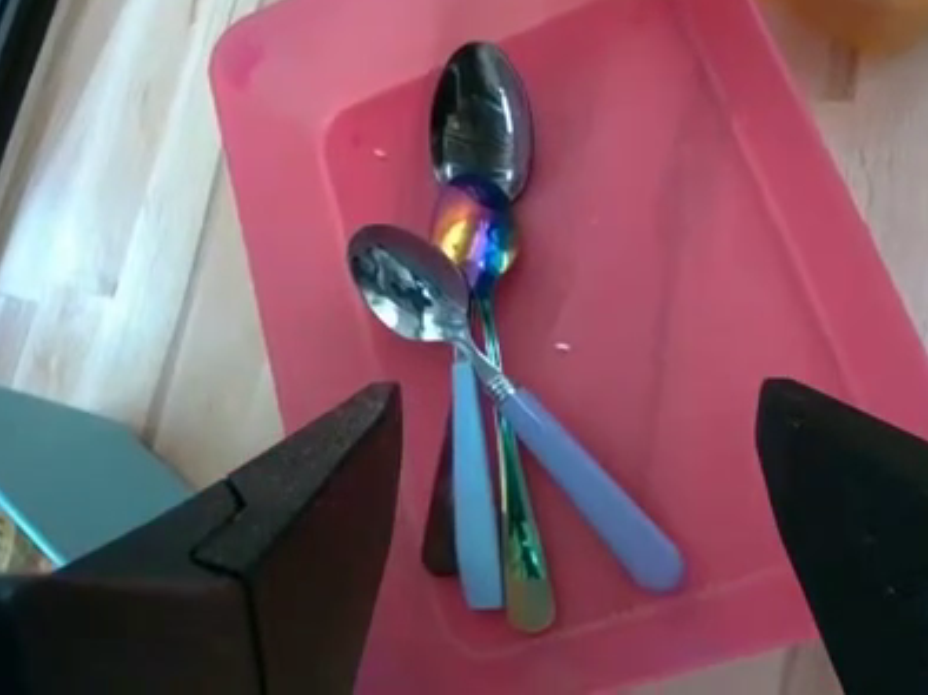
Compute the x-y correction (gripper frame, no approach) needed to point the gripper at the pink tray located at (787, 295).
9.0 cm to the right, then 4.5 cm down
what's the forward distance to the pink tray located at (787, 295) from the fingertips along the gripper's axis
About 16.1 cm
